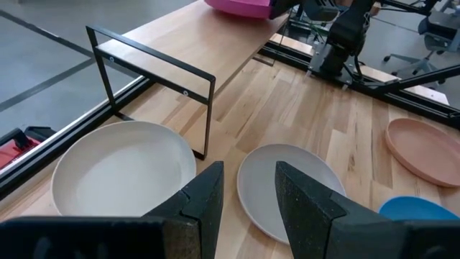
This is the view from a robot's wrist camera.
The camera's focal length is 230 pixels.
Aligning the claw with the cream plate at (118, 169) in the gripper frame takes 19.5 cm left and 13.2 cm down.
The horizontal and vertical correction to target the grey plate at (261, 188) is 4.0 cm right and 17.1 cm down.
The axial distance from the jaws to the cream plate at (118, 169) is 23.7 cm.
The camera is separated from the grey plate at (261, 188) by 39.6 cm.
